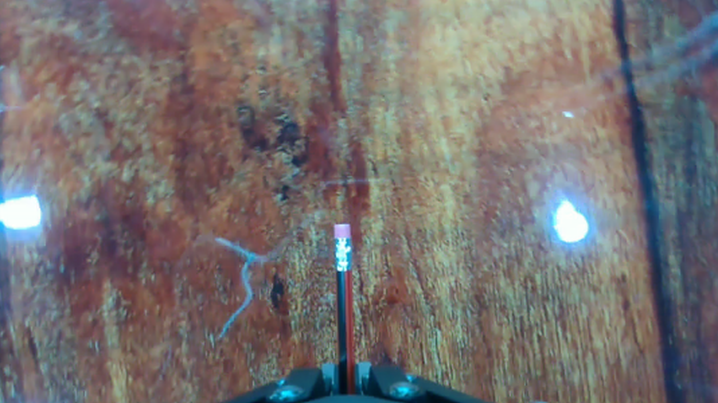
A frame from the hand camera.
The spot at pixel (361, 332) to the spot at pixel (510, 292), how far, in m? about 0.086 metres
Please tell me the depth of the spot at pixel (361, 332) as seen from the camera. (Unit: m) about 0.335 metres
Compute the depth of the spot at pixel (61, 199) in camera coordinates. (Unit: m) about 0.327 metres
Check whether the distance from the camera to the spot at pixel (510, 292) is below 0.44 metres. yes
